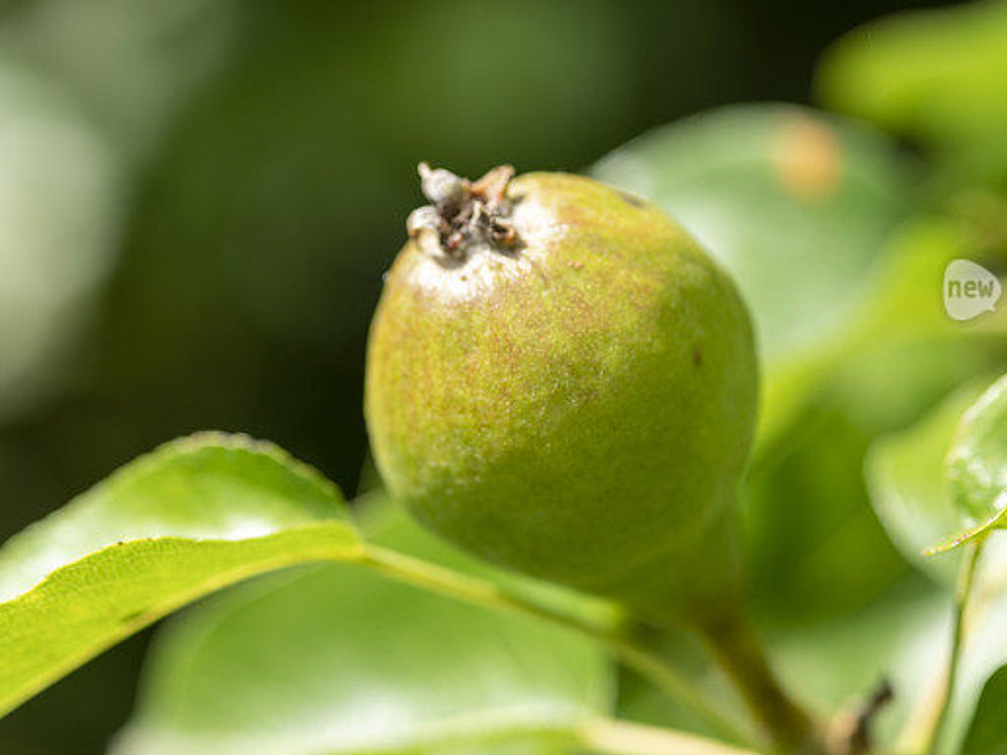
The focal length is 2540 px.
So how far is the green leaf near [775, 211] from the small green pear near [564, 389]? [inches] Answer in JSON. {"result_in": 3.8}
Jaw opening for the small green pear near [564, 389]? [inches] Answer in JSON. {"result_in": 1.3}
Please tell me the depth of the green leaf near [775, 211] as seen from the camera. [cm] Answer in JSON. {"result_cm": 25.4}
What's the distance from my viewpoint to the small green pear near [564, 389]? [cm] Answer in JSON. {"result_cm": 16.1}
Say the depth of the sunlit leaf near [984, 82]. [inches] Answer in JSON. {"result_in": 11.5}
